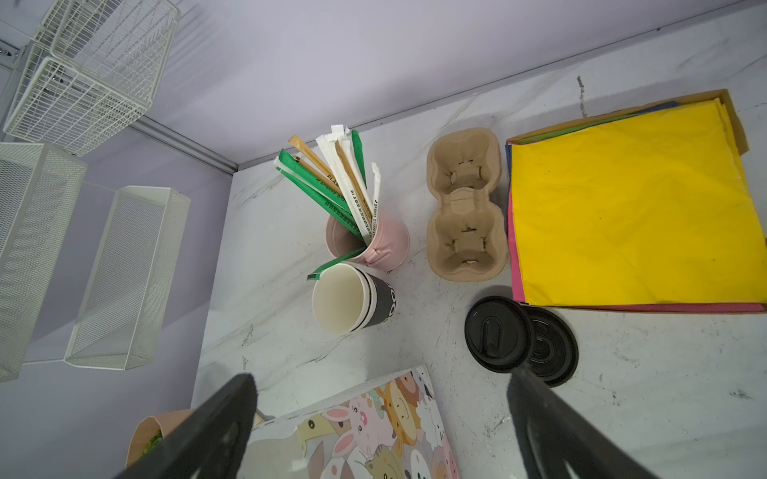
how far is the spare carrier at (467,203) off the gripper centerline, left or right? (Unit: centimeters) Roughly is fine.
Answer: 12 centimeters to the right.
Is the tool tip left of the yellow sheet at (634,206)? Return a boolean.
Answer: True
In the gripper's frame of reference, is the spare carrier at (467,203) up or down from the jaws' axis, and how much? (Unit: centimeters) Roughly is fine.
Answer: 4 centimeters down.
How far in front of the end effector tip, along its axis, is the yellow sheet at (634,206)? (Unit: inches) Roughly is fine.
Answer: 8 inches.
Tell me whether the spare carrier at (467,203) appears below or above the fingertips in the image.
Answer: Above.
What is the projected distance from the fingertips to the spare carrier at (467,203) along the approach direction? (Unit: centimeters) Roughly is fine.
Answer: 29 centimeters.
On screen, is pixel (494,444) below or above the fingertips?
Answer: Below.
